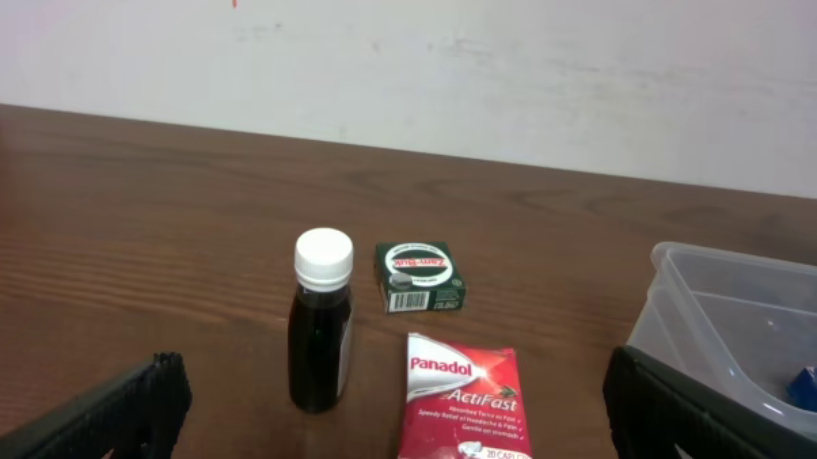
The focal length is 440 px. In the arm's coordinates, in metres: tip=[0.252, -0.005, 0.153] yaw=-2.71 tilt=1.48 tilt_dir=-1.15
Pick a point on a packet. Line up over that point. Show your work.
Packet: pixel (466, 424)
Where the gripper would land: below the picture
Error right in the picture ≈ 0.061 m
Error up in the picture ≈ 0.078 m
Picture right, in the arm's axes = (cos(yaw), sin(yaw)) = (cos(-2.71), sin(-2.71)) = (-0.908, -0.418)
Picture up, in the arm's axes = (-sin(yaw), cos(yaw)) = (0.418, -0.908)
Move = error right × picture right + error up × picture up = 0.061 × (-0.908, -0.418) + 0.078 × (0.418, -0.908) = (-0.023, -0.096) m
Target = tip + move = (0.252, -0.005) + (-0.023, -0.096) = (0.229, -0.101) m
Length of the move = √((-0.023)² + (-0.096)²) = 0.099 m
Lined up to begin with (within 0.02 m)? 0.099 ≥ 0.02, so no
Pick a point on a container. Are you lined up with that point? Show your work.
Container: pixel (728, 318)
Where the gripper would land: below the picture
Error right in the picture ≈ 0.263 m
Error up in the picture ≈ 0.167 m
Picture right, in the arm's axes = (cos(yaw), sin(yaw)) = (cos(-2.71), sin(-2.71)) = (-0.908, -0.418)
Picture up, in the arm's axes = (-sin(yaw), cos(yaw)) = (0.418, -0.908)
Move = error right × picture right + error up × picture up = 0.263 × (-0.908, -0.418) + 0.167 × (0.418, -0.908) = (-0.169, -0.262) m
Target = tip + move = (0.252, -0.005) + (-0.169, -0.262) = (0.083, -0.267) m
Length of the move = √((-0.169)² + (-0.262)²) = 0.312 m
Lined up (within 0.02 m)? 0.312 ≥ 0.02, so no
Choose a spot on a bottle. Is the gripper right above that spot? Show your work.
Bottle: pixel (320, 315)
Where the gripper would land: below the picture
Error right in the picture ≈ -0.021 m
Error up in the picture ≈ 0.104 m
Picture right, in the arm's axes = (cos(yaw), sin(yaw)) = (cos(-2.71), sin(-2.71)) = (-0.908, -0.418)
Picture up, in the arm's axes = (-sin(yaw), cos(yaw)) = (0.418, -0.908)
Move = error right × picture right + error up × picture up = -0.021 × (-0.908, -0.418) + 0.104 × (0.418, -0.908) = (0.063, -0.086) m
Target = tip + move = (0.252, -0.005) + (0.063, -0.086) = (0.315, -0.091) m
Length of the move = √(0.063² + (-0.086)²) = 0.107 m
Lined up (within 0.02 m)? 0.107 ≥ 0.02, so no
